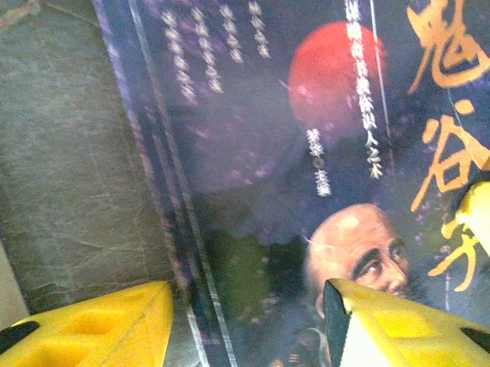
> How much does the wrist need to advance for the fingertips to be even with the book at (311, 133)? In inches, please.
1.0
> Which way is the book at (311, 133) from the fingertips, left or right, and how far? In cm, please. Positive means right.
+2.1
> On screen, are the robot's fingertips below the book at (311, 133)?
yes
